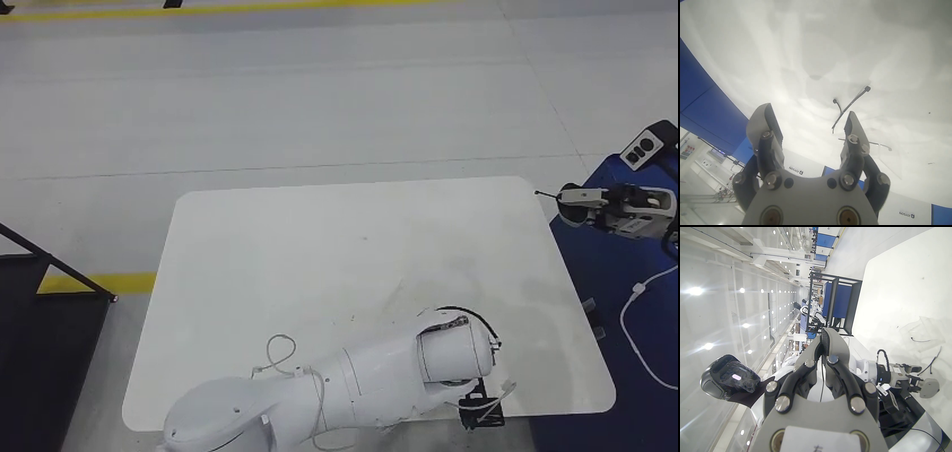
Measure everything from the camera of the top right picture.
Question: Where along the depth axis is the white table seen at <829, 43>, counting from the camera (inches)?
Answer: 3.3 in.

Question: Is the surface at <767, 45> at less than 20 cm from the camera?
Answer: Yes

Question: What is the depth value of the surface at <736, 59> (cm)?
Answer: Close to 15.3 cm.

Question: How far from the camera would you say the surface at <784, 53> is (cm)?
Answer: I'd estimate 11.1 cm.

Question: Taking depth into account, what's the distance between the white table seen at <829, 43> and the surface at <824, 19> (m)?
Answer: My estimate is 0.017 m.

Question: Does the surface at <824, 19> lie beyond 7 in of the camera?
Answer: No

